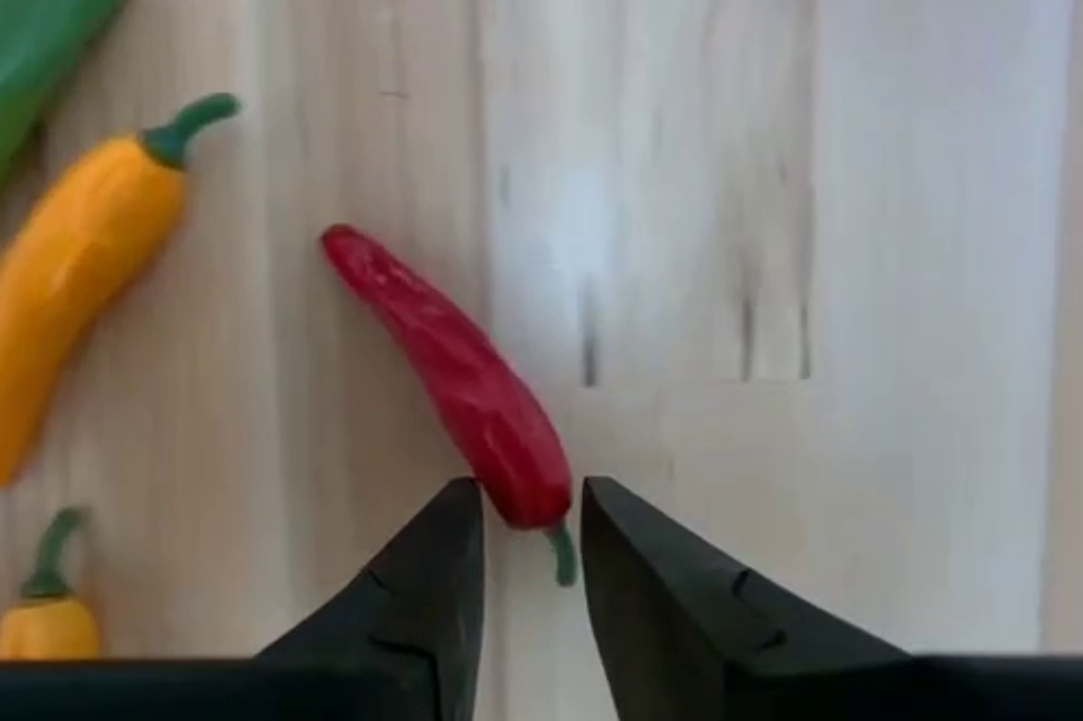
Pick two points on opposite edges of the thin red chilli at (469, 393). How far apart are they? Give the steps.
True size ~ 1.3 cm
Edge pixels: (439, 414), (510, 366)
Size in the image = sqrt((510 - 439)**2 + (414 - 366)**2) = 86 px
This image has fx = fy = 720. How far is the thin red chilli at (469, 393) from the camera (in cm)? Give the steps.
Distance from the camera = focal length * true size / size in the image = 720 * 1.3 / 86 = 10.9 cm
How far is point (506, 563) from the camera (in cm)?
11.7
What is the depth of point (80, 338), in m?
0.11
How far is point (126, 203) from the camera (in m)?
0.10
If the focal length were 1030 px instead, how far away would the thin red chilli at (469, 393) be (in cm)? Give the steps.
Distance from the camera = focal length * true size / size in the image = 1030 * 1.3 / 86 = 15.6 cm
